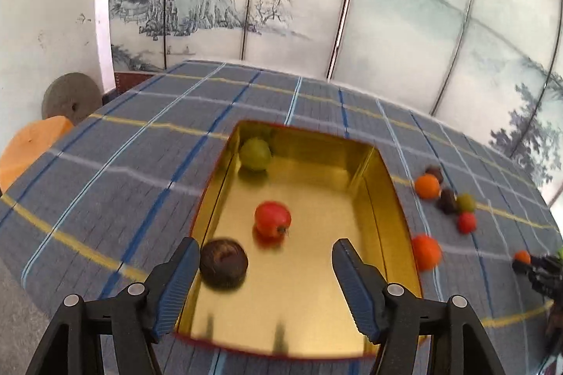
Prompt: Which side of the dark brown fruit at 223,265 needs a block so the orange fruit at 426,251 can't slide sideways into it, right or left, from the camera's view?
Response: Right.

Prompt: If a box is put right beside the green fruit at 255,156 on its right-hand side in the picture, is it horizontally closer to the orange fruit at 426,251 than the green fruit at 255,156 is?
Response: Yes.

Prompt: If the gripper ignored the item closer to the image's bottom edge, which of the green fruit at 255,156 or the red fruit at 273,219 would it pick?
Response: The green fruit.

